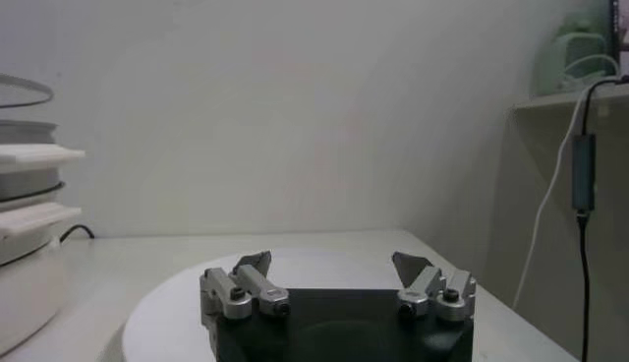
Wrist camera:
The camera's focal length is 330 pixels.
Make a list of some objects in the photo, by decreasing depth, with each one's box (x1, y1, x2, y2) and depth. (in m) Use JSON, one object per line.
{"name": "black cable", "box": [577, 212, 591, 362], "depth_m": 0.521}
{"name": "white round board", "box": [122, 249, 402, 362], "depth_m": 0.311}

